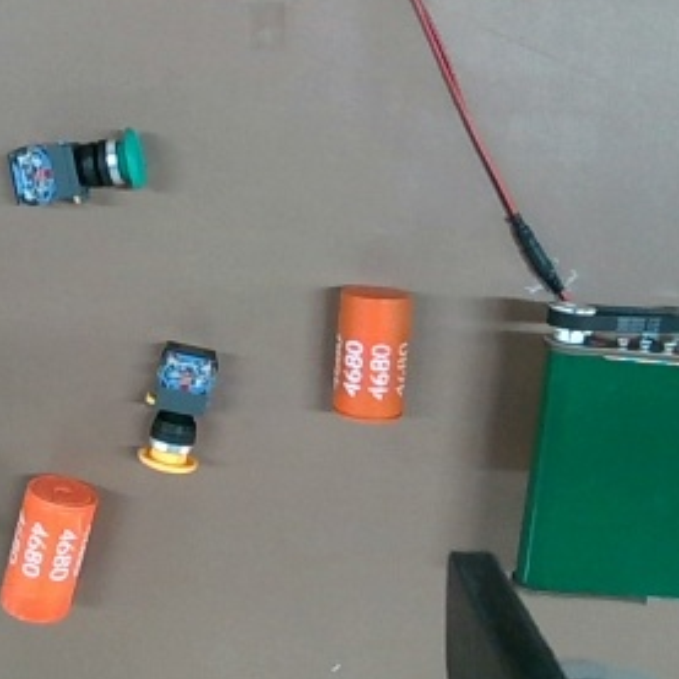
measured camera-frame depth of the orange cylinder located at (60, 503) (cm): 59
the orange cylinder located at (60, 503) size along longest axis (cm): 9
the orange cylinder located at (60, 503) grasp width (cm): 4
